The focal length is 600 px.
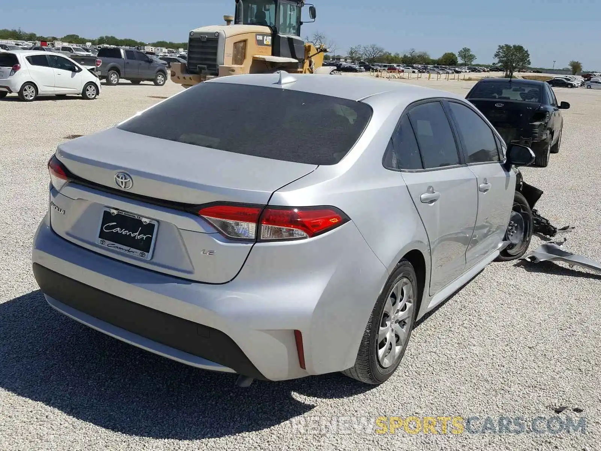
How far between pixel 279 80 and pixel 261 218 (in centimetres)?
159

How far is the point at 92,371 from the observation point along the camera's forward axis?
133 inches

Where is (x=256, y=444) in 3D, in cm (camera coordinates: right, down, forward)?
(-21, 104, 288)

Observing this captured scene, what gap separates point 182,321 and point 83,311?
2.20 ft

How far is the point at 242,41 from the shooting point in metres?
17.8

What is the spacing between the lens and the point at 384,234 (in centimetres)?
307

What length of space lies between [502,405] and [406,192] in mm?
1307

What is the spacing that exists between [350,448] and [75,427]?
1.32 metres

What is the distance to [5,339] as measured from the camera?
367cm

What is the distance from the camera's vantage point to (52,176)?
127 inches

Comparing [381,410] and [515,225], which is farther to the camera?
[515,225]

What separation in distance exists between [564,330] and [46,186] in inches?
248

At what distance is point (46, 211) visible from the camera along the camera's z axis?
651cm

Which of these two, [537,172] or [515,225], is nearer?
[515,225]

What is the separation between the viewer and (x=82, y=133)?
12.8m

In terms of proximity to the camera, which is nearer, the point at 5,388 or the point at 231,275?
the point at 231,275

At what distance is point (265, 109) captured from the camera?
3578mm

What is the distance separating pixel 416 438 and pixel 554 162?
36.9ft

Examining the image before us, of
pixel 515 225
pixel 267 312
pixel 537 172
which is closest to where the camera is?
pixel 267 312

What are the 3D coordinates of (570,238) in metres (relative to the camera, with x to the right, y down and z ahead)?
(3.05, 0.14, 6.84)

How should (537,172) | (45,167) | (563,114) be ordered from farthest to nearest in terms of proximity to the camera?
(563,114), (537,172), (45,167)

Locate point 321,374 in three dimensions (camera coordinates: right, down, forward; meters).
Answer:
(0.10, 0.72, 2.94)

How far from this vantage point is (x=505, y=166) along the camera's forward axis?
4977 mm
